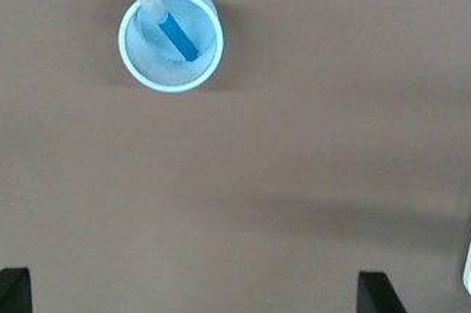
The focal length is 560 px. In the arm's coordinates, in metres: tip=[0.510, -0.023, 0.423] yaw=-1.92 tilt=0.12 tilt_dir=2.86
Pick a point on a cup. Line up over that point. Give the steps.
Cup: pixel (204, 66)
Spot straight below the gripper: (216, 60)
Error right in the image ≈ -0.011 m
Error up in the image ≈ -0.008 m
Image right, in the arm's axes = (cos(yaw), sin(yaw)) = (cos(-1.92), sin(-1.92)) = (-0.342, -0.940)
Image up, in the arm's axes = (-sin(yaw), cos(yaw)) = (0.940, -0.342)
Move = error right * image right + error up * image up = -0.011 * (-0.342, -0.940) + (-0.008) * (0.940, -0.342) = (-0.004, 0.013) m
New position = tip + move = (0.510, -0.023) + (-0.004, 0.013) = (0.506, -0.010) m
Length of the move = sqrt((-0.004)^2 + 0.013^2) = 0.014 m
Lined up before the move (within 0.02 m)? 0.014 < 0.02, so yes
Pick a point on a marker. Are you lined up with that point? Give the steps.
Marker: pixel (174, 33)
Spot straight below the gripper: (216, 60)
Error right in the image ≈ -0.041 m
Error up in the image ≈ 0.017 m
Image right, in the arm's axes = (cos(yaw), sin(yaw)) = (cos(-1.92), sin(-1.92)) = (-0.342, -0.940)
Image up, in the arm's axes = (-sin(yaw), cos(yaw)) = (0.940, -0.342)
Move = error right * image right + error up * image up = -0.041 * (-0.342, -0.940) + 0.017 * (0.940, -0.342) = (0.030, 0.033) m
New position = tip + move = (0.510, -0.023) + (0.030, 0.033) = (0.540, 0.010) m
Length of the move = sqrt(0.030^2 + 0.033^2) = 0.045 m
Lined up (within 0.02 m)? 0.045 >= 0.02, so no
